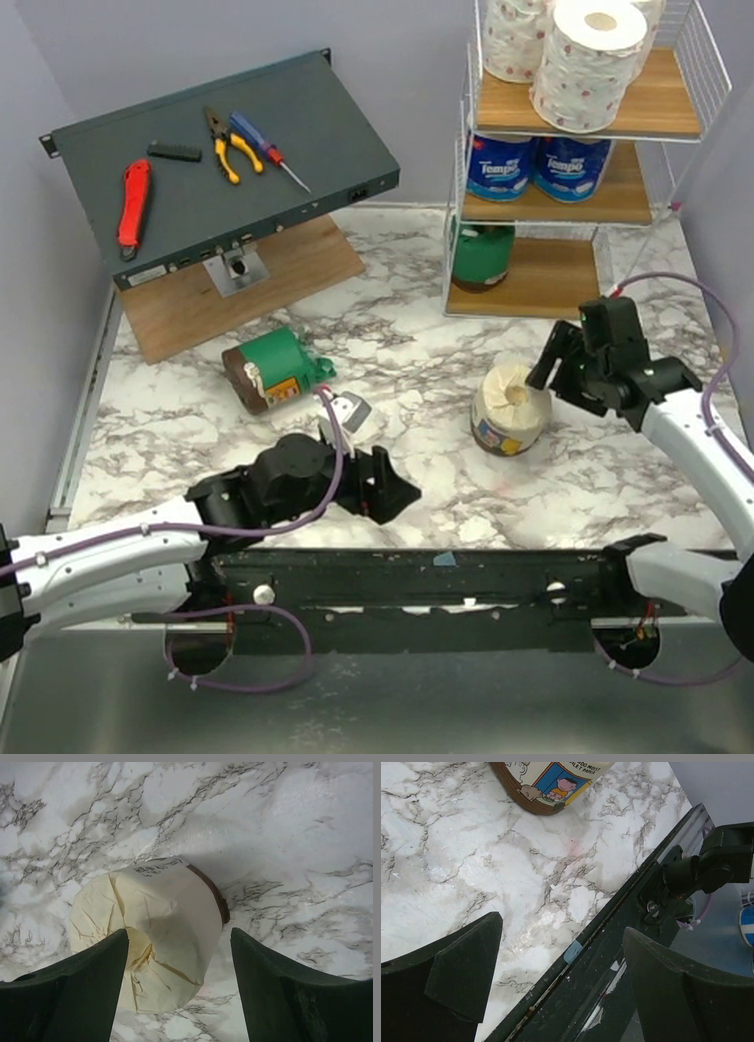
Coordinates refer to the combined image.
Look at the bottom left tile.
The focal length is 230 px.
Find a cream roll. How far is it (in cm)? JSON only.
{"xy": [148, 948], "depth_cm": 18.0}
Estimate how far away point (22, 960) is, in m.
0.40
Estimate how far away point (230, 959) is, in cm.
27.1
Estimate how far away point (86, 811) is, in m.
0.28
